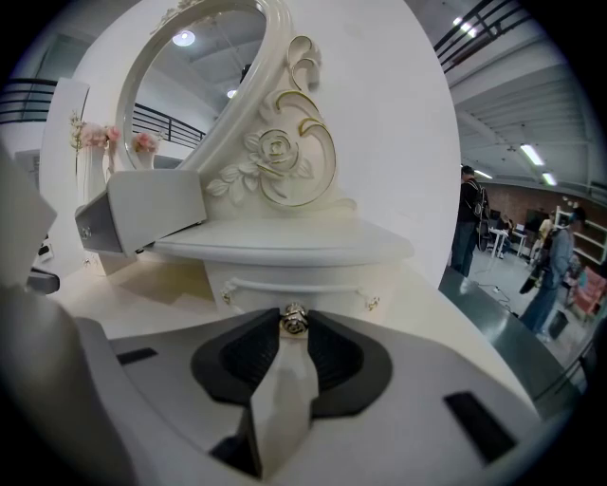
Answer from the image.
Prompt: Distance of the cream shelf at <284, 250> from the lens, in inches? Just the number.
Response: 4.0

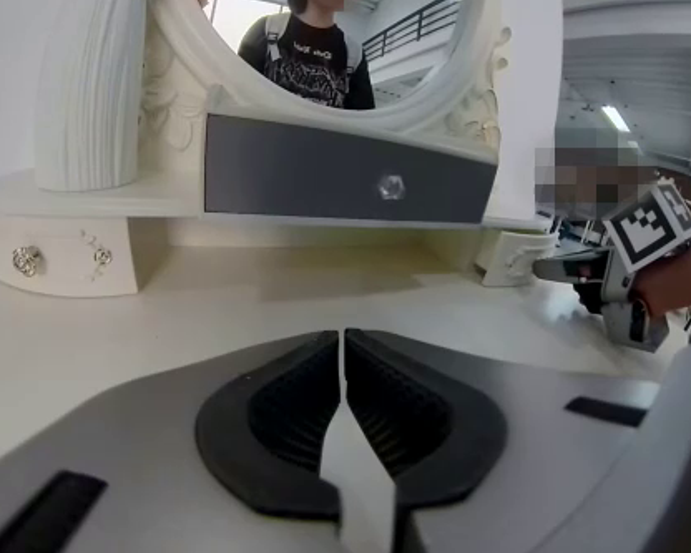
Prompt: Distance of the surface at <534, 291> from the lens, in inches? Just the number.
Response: 12.6

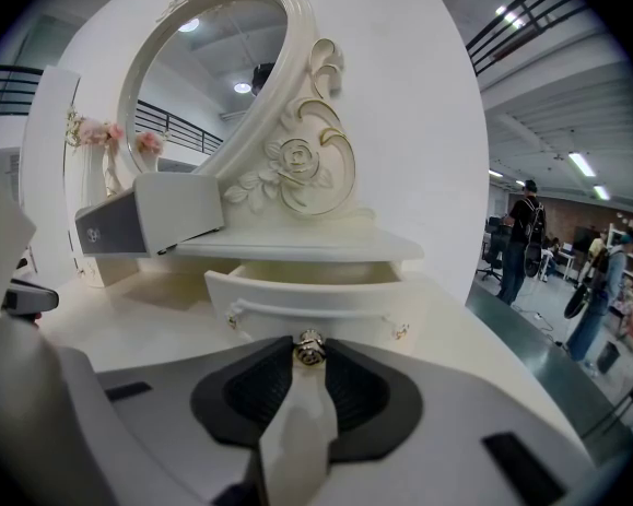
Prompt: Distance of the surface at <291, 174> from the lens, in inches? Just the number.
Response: 8.6

